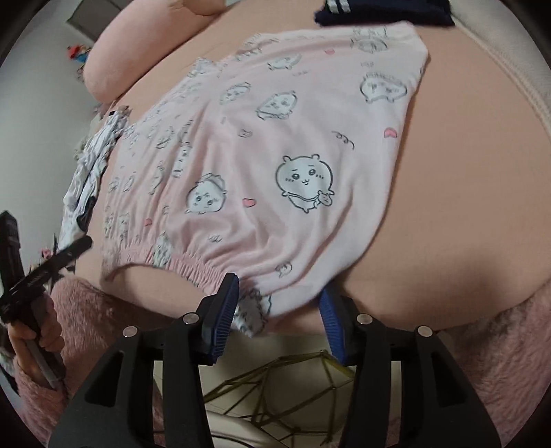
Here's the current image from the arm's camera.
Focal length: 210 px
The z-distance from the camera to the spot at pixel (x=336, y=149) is 13 centimeters.
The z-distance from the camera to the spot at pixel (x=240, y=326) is 12 centimeters.
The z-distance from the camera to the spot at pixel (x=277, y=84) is 18 centimeters.
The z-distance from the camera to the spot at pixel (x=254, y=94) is 19 centimeters.
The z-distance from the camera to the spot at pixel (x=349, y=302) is 9 centimeters.
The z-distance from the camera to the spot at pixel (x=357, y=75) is 14 centimeters.
